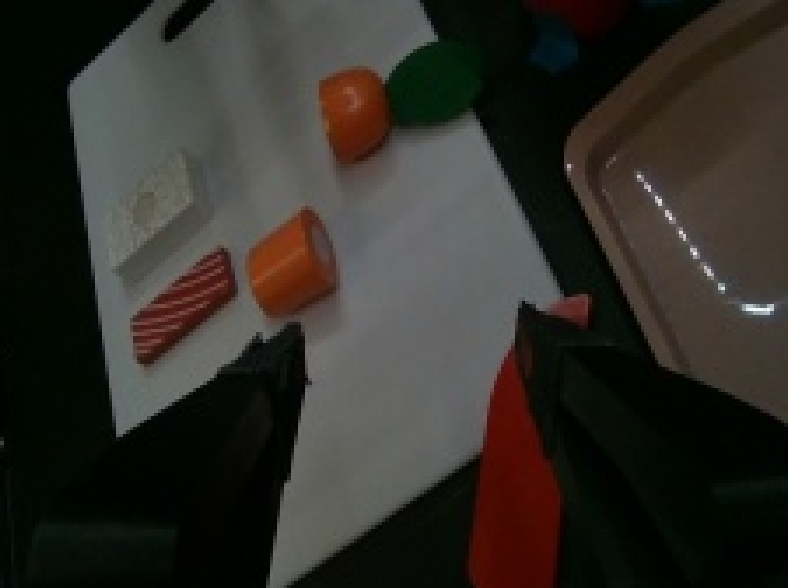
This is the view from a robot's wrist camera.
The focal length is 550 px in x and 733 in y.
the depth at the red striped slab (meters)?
0.356
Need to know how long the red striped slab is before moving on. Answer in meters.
0.076
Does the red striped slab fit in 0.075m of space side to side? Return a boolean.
True
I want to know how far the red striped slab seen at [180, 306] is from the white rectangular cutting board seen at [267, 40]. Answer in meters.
0.161
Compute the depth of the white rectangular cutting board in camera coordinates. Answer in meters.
0.407
